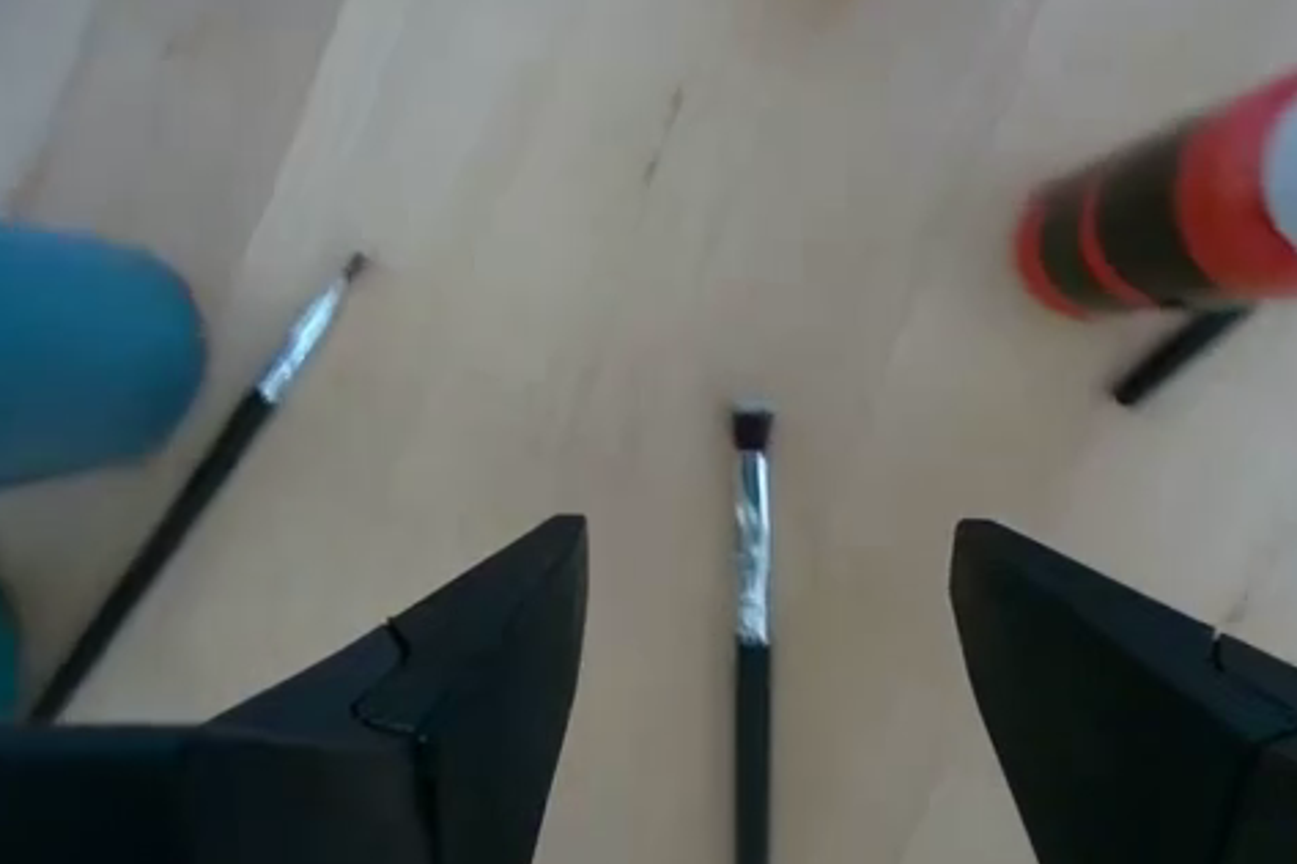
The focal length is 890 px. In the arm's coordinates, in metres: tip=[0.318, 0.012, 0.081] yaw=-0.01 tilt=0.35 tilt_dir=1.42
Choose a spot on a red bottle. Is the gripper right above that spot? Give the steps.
Red bottle: pixel (1227, 174)
Going straight down, the gripper lands at: (712, 486)
Offset right in the picture ≈ 0.067 m
Offset up in the picture ≈ 0.051 m
Picture right, in the arm's axes = (cos(yaw), sin(yaw)) = (cos(-0.01), sin(-0.01)) = (1.000, -0.010)
Picture up, in the arm's axes = (-sin(yaw), cos(yaw)) = (0.010, 1.000)
Move = offset right * picture right + offset up * picture up = 0.067 * (1.000, -0.010) + 0.051 * (0.010, 1.000) = (0.068, 0.050) m
Goal = tip + move = (0.318, 0.012) + (0.068, 0.050) = (0.386, 0.062) m
Length of the move = sqrt(0.068^2 + 0.050^2) = 0.084 m
Lined up (within 0.02 m)? 0.084 >= 0.02, so no
